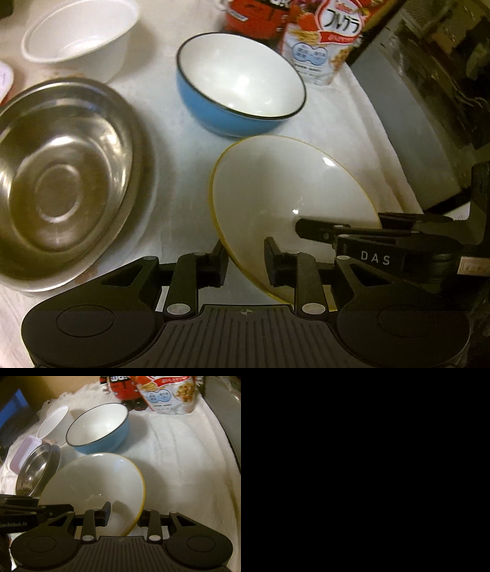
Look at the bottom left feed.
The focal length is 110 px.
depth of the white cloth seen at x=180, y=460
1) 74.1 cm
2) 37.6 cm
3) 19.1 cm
3)
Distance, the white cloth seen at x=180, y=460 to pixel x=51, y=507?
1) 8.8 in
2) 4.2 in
1)
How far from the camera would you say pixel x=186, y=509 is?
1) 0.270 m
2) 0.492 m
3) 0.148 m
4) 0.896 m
3)
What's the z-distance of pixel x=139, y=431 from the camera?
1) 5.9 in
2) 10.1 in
2)
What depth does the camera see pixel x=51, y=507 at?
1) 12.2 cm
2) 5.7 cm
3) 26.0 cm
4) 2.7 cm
1)
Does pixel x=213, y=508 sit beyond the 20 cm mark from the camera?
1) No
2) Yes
1)
